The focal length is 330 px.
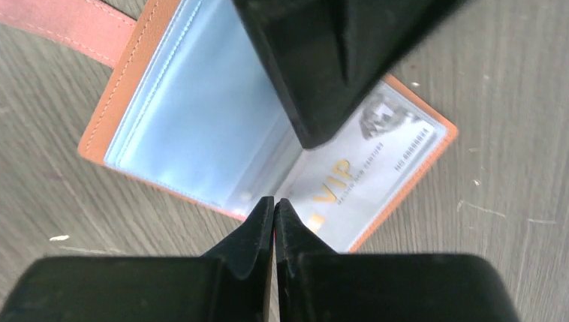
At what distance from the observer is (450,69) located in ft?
0.544

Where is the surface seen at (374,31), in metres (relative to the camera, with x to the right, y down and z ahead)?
(0.026, -0.038, 0.095)

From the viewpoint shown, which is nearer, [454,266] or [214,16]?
[454,266]

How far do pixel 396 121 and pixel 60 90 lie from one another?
0.147 m

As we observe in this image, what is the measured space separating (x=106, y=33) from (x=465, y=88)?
17.2cm

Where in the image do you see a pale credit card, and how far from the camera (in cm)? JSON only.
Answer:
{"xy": [371, 154], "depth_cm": 16.1}

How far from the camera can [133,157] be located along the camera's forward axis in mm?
141

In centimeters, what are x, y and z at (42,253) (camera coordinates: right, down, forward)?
(-12.2, 4.7, 16.0)

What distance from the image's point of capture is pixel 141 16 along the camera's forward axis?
0.123m

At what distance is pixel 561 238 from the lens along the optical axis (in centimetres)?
25.5

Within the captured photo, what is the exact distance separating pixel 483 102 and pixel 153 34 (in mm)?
170

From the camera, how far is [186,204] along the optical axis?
0.166 m

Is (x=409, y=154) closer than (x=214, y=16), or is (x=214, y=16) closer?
(x=214, y=16)

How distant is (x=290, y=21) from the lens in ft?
0.271

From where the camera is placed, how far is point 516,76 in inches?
6.98

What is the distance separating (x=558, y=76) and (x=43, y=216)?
281 mm

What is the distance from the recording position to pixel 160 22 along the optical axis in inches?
4.85

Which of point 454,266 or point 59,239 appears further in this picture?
point 59,239
